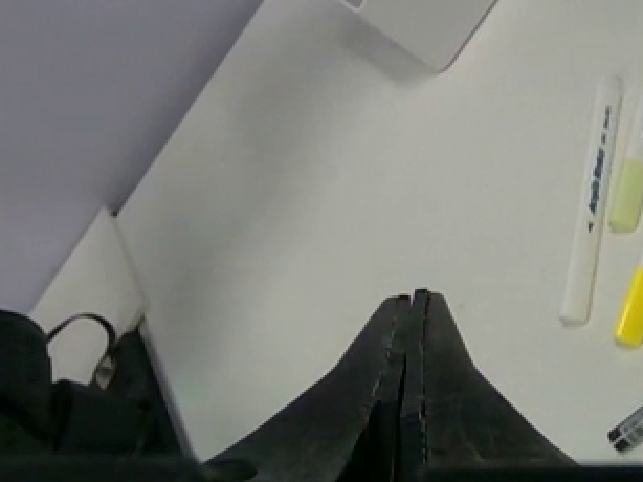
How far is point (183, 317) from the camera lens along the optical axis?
61.7 centimetres

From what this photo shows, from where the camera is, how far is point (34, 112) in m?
0.75

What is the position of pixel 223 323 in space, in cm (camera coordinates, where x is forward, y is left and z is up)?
(57.1, 6.4, -5.5)

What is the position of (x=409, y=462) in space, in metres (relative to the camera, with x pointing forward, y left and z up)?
(0.078, -0.008, -0.021)

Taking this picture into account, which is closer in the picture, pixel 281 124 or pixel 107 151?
pixel 281 124

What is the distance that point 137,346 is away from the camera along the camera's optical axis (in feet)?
2.10

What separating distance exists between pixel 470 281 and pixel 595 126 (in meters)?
0.10

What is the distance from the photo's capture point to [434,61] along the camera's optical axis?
0.49 m

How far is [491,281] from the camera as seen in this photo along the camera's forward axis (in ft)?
1.30

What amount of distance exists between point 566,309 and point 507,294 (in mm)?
36

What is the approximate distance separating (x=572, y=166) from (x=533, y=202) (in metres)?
0.03

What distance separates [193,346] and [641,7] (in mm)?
366

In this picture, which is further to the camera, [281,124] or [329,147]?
[281,124]

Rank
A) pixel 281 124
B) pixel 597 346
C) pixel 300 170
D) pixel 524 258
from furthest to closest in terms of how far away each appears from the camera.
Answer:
pixel 281 124 > pixel 300 170 > pixel 524 258 > pixel 597 346

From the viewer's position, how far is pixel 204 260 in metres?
0.63

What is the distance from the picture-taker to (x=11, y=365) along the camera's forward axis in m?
0.51

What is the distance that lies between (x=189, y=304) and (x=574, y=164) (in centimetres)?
32.7

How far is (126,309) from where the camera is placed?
27.08 inches

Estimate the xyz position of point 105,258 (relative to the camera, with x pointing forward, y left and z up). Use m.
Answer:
(0.762, 0.186, -0.015)

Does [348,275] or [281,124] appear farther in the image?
[281,124]

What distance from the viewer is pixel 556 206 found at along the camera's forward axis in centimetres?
38.2

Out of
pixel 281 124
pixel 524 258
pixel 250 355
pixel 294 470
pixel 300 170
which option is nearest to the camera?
pixel 294 470

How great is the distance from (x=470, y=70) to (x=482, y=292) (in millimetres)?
147
